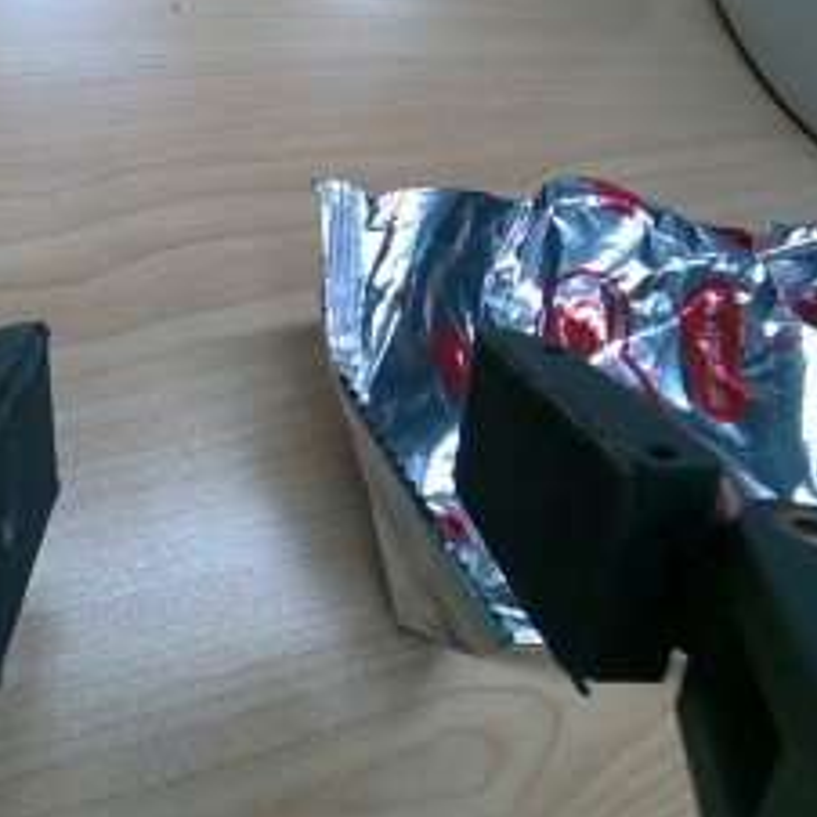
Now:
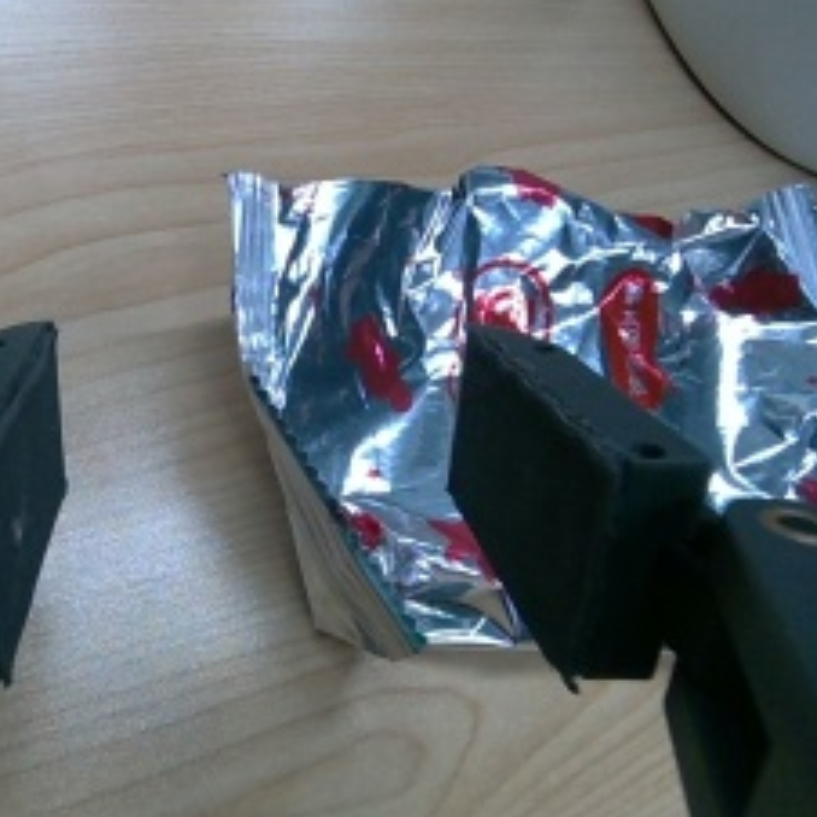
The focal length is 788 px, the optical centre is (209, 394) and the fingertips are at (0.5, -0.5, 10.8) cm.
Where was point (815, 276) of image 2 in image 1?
out of view
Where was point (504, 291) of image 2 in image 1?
[583, 299]
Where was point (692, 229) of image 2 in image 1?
[774, 241]
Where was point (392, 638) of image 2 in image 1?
[478, 634]
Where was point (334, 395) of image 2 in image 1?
[416, 397]
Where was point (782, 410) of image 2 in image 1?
out of view
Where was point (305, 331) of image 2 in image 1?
[390, 335]
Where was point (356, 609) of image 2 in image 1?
[441, 605]
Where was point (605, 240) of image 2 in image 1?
[686, 251]
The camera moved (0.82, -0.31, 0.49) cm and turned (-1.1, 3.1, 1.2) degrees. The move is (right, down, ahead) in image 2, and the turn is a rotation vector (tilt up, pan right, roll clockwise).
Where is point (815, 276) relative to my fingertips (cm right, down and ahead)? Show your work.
Match in image 1: out of view, so can't triangulate
Depth by eye ≈ 17.7 cm
Right of the camera ≈ 13.8 cm
Down from the camera ≈ -2.7 cm
Offset = (right, down, depth) - fingertips = (13.8, -2.7, 17.7) - (0.5, -0.5, 10.8) = (13.3, -2.2, 6.9) cm
Would closing now pinch that exact spot? no
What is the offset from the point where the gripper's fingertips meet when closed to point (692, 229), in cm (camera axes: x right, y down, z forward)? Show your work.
Match in image 1: (774, 241)
Lens distortion: small, but the parallax is too slight for a reliable depth
Depth by eye ≈ 18.2 cm
Right of the camera ≈ 11.3 cm
Down from the camera ≈ -3.9 cm
Offset = (right, down, depth) - fingertips = (11.3, -3.9, 18.2) - (0.5, -0.5, 10.8) = (10.8, -3.4, 7.4) cm
Would closing now pinch that exact spot? no
